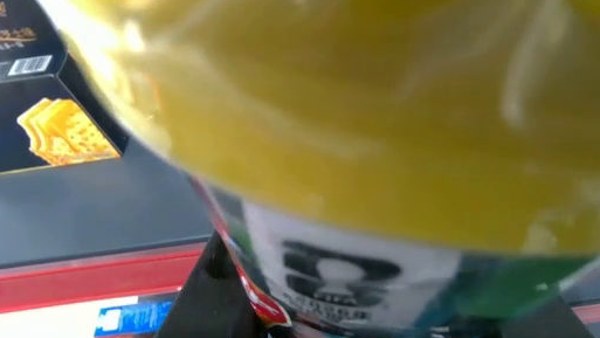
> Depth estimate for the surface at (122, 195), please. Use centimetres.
35.5 cm.
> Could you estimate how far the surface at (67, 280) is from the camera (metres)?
0.326 m.
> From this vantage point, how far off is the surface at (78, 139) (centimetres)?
35.5 cm.
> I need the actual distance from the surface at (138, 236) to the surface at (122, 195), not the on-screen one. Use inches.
1.9 in.
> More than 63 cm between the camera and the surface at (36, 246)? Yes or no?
No.
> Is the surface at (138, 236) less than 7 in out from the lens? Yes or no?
No.
